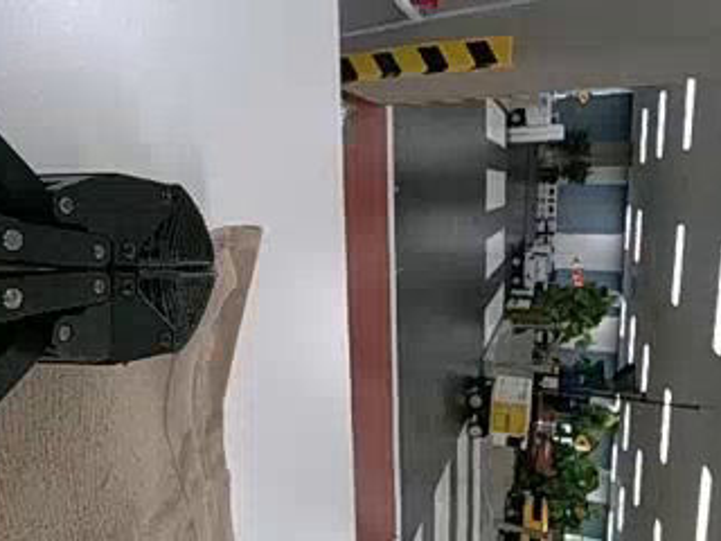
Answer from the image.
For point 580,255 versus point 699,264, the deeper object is point 580,255.
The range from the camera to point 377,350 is 291 centimetres.
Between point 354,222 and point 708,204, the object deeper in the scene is point 708,204.
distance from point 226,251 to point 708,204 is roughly 727 centimetres
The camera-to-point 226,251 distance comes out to 31 centimetres.
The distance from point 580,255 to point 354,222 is 1257 centimetres.
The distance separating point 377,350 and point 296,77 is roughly 261 centimetres.
